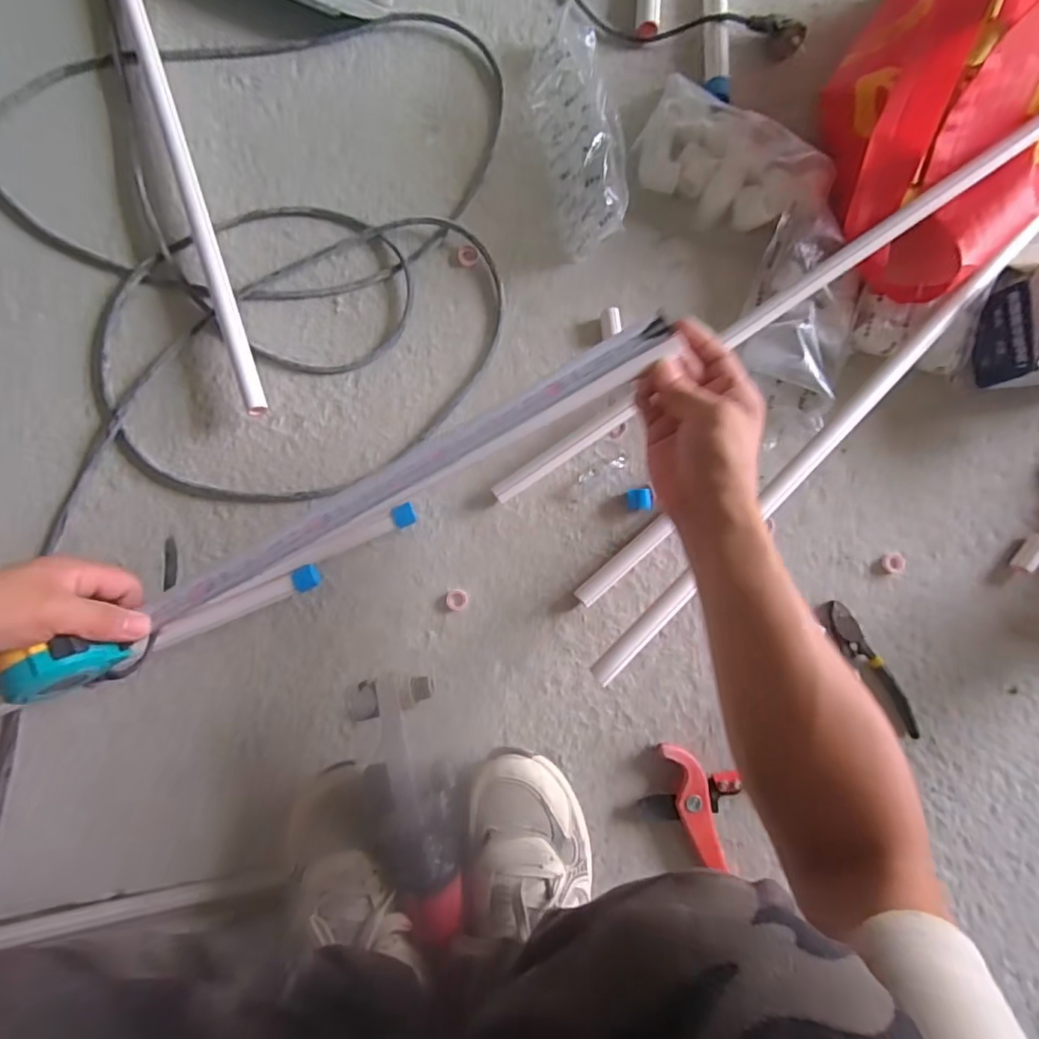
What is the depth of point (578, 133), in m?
0.526
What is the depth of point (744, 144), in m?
0.564
